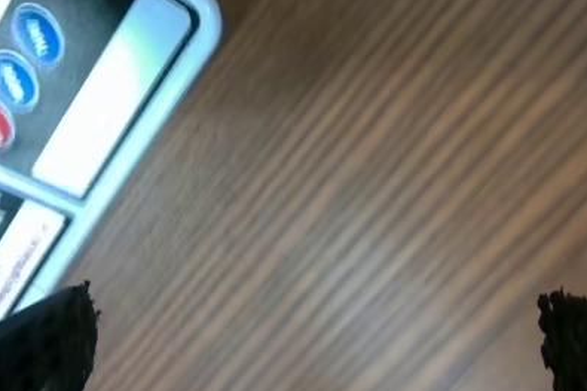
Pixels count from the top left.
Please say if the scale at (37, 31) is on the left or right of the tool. left
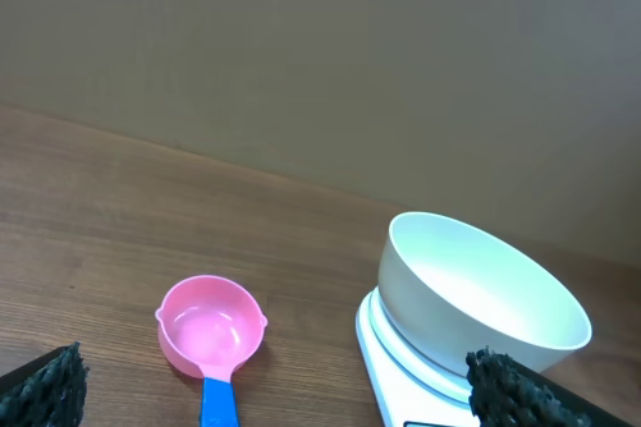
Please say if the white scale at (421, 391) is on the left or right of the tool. right
